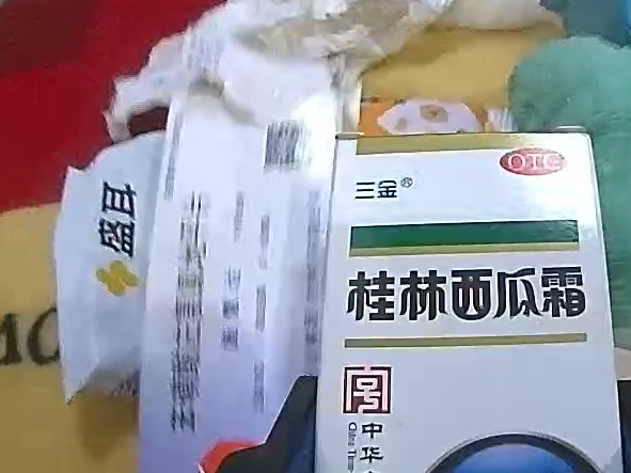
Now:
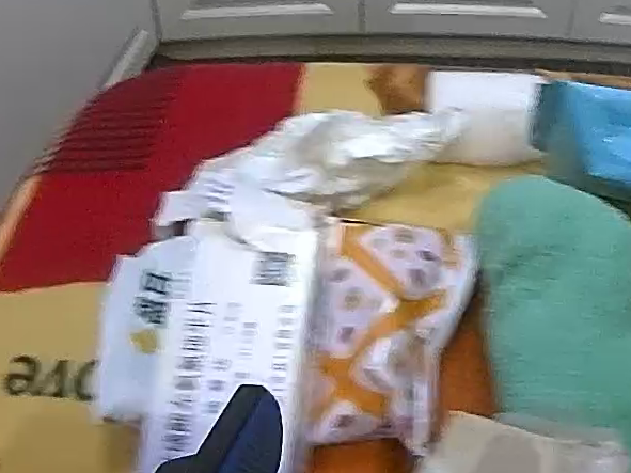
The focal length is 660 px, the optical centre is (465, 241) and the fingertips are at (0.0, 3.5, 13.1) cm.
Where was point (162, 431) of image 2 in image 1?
[170, 376]
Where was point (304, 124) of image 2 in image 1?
out of view
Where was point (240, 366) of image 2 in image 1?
[258, 279]
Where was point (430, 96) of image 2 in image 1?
out of view
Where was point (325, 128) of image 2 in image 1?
out of view
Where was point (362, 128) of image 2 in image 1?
out of view
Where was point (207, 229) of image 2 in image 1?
[193, 104]
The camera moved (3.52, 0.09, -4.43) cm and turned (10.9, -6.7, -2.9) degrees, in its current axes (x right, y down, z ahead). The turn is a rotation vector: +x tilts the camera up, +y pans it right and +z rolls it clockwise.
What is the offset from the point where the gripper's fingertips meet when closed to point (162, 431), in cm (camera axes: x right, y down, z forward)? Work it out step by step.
In image 1: (170, 376)
Lens distortion: too large to triangulate
Depth by eye: about 17.1 cm
Right of the camera: about -8.8 cm
Down from the camera: about 5.5 cm
From the fingertips = (right, down, depth) - fingertips = (-8.8, 5.5, 17.1) - (0.0, 3.5, 13.1) = (-8.8, 2.0, 4.0) cm
Between the fingers? no
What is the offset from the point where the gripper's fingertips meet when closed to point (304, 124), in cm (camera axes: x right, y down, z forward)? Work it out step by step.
In image 1: out of view, so can't triangulate
Depth by eye: about 23.3 cm
Right of the camera: about -5.9 cm
Down from the camera: about -4.3 cm
From the fingertips = (right, down, depth) - fingertips = (-5.9, -4.3, 23.3) - (0.0, 3.5, 13.1) = (-5.9, -7.8, 10.2) cm
Between the fingers? no
